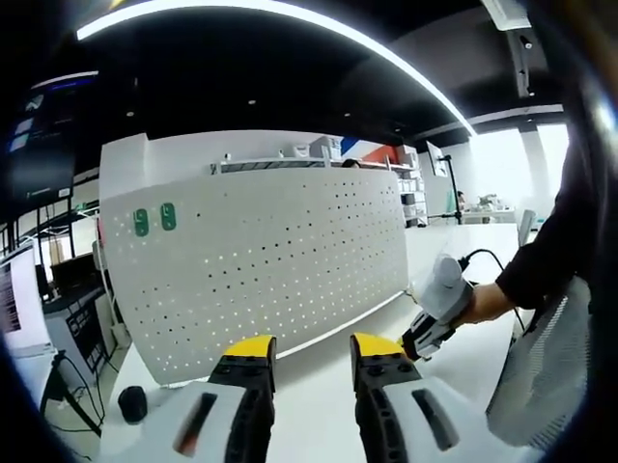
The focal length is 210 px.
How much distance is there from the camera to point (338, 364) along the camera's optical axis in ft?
1.073

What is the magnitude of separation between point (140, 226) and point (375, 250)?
0.507m

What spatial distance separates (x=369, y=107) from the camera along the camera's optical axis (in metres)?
2.896

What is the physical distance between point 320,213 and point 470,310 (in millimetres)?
324

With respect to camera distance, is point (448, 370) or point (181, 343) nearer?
point (448, 370)

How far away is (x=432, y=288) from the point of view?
20.6 cm

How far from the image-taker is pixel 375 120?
3.313 metres

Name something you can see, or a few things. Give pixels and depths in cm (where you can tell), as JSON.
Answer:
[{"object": "monitor", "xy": [21, 299]}, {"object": "white perforated mounting plate", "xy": [261, 260], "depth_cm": 35.2}, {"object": "black knob", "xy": [131, 402]}]

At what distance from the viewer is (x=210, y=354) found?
0.983 ft

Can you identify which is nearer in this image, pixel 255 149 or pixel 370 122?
pixel 255 149

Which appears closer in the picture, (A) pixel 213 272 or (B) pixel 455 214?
(A) pixel 213 272

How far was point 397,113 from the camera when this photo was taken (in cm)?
316.7

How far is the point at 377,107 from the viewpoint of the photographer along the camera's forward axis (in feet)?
9.567

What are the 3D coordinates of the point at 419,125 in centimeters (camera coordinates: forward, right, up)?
(371.4, 252.5, 264.6)

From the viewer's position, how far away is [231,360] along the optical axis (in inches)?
3.11

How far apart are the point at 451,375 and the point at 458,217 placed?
2.036 meters

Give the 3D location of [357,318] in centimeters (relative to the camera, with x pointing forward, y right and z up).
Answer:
(47.4, 11.7, -19.8)

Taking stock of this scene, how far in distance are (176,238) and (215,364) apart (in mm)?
241
